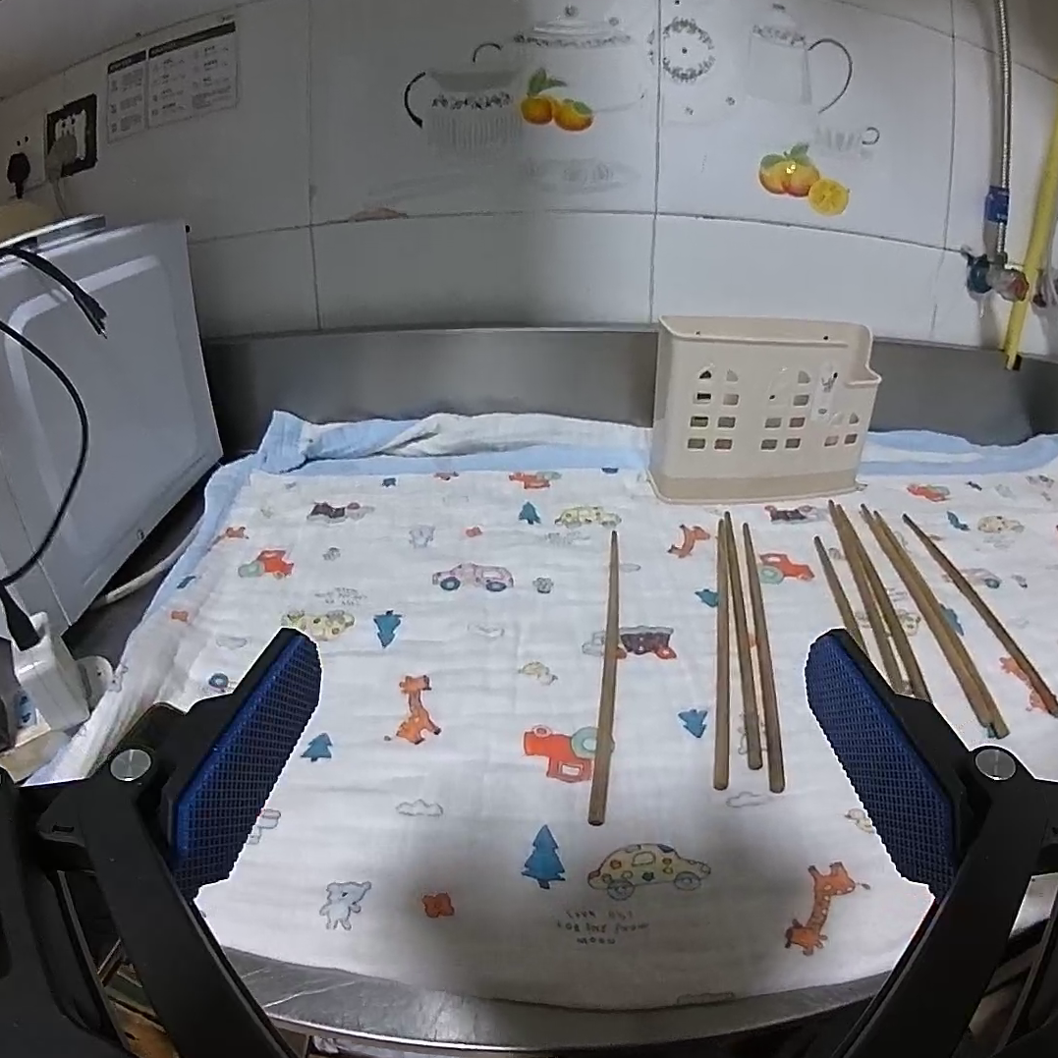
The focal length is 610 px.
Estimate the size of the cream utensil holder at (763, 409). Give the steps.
Physical size: about 15.6 cm
Opposite edges: (761, 501), (770, 319)
Size in the image = sqrt((770 - 761)^2 + (501 - 319)^2) = 182 px
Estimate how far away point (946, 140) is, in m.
0.48
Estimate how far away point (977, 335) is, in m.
0.58
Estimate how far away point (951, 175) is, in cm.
49.8
